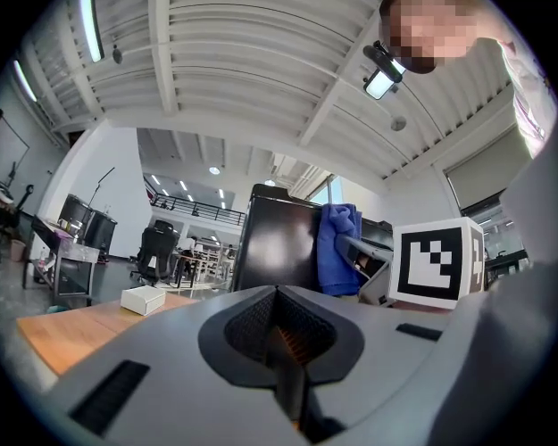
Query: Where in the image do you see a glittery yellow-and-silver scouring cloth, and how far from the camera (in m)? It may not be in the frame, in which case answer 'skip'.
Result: skip
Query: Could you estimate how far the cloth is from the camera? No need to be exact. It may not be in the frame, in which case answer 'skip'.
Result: 0.2 m
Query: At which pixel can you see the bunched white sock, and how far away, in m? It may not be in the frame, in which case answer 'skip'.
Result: skip
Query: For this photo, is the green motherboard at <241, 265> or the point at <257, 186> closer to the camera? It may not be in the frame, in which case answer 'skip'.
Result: skip
